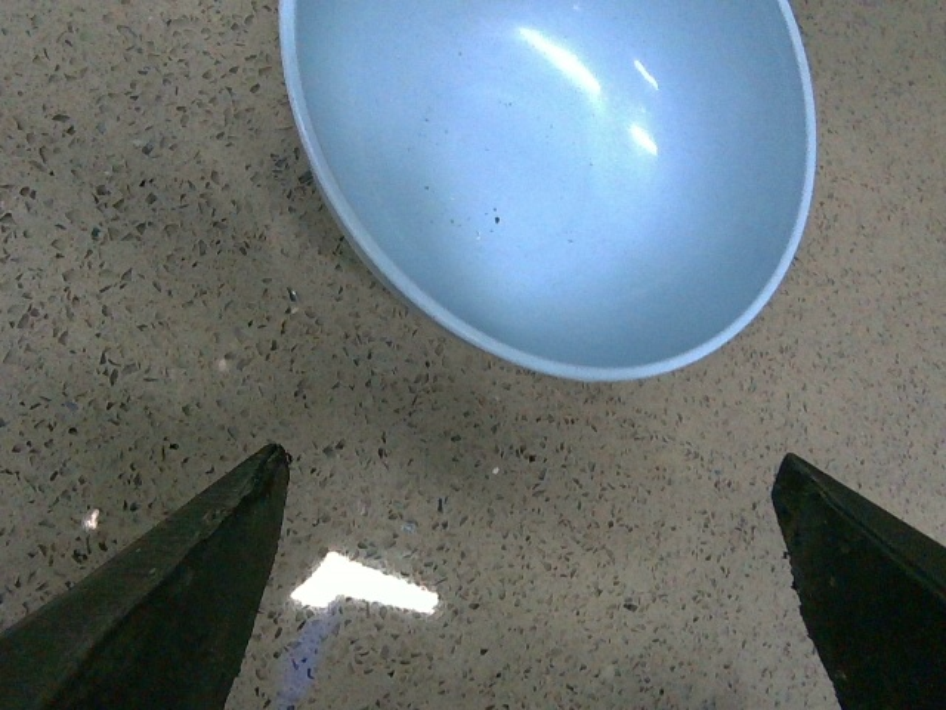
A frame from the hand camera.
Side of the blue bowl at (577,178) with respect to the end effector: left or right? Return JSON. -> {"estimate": "right"}
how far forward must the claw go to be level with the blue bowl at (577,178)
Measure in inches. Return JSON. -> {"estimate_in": 4.4}
